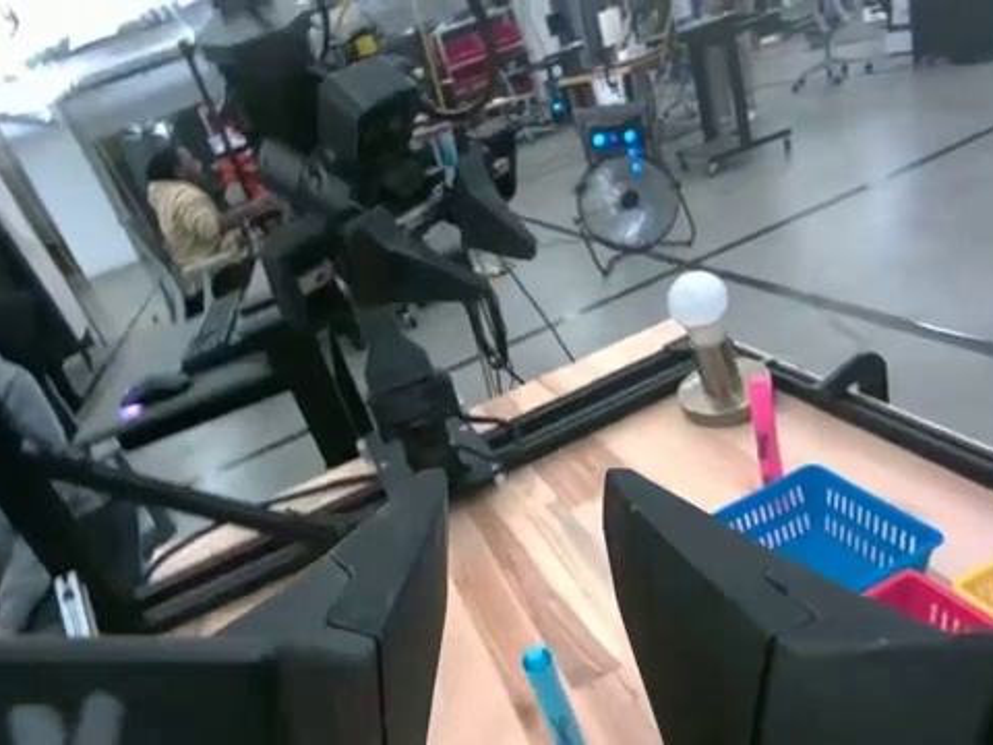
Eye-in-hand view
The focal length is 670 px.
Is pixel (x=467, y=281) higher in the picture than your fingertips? Yes.
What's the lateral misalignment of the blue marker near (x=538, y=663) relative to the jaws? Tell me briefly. About 0.031m right, I think.
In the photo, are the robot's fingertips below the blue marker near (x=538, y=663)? No.
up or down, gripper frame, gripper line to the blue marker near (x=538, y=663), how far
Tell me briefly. Looks like 0.216m down.
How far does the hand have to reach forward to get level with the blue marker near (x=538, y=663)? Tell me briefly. Approx. 0.188m.
